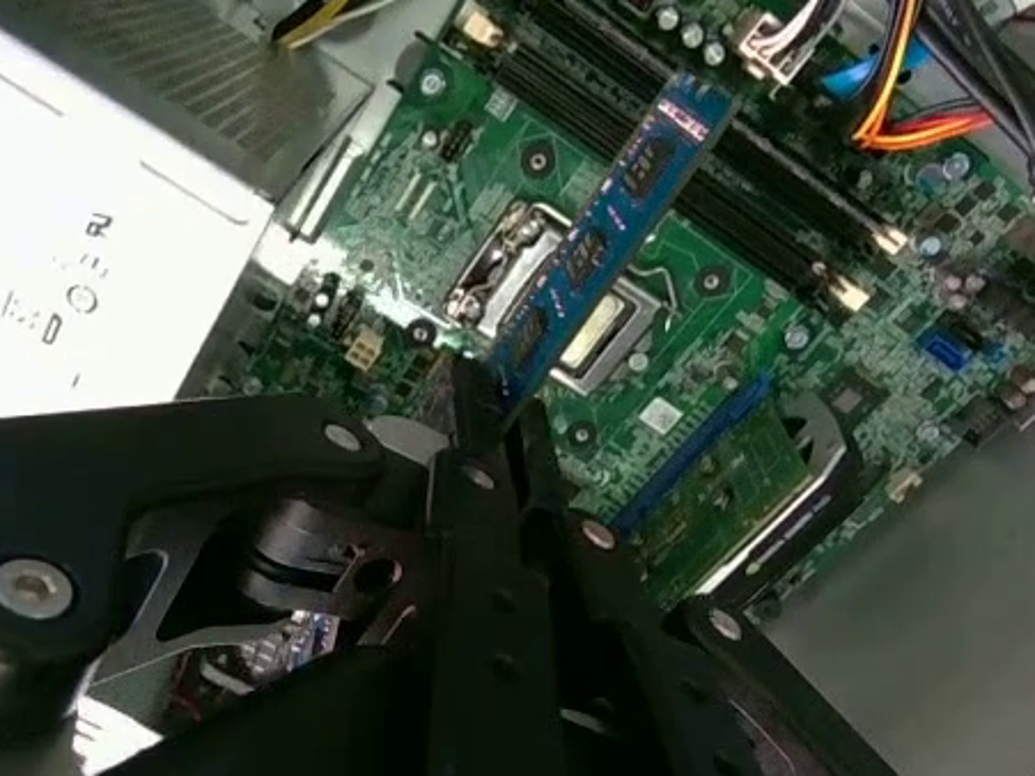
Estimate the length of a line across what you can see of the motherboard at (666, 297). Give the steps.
Physical size ≈ 24.3 cm
Opposite edges: (391, 118), (930, 469)
Apparent size = √((930 − 391)² + (469 − 118)²) = 643 px
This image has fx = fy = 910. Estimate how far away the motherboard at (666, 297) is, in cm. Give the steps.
Depth = focal length × physical size ÷ apparent size = 910 × 24.3 ÷ 643 = 34.4 cm
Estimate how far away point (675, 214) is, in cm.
31.3
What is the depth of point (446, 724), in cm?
7.5
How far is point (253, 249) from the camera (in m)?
0.18
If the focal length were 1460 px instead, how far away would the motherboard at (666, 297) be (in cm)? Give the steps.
Depth = focal length × physical size ÷ apparent size = 1460 × 24.3 ÷ 643 = 55.2 cm
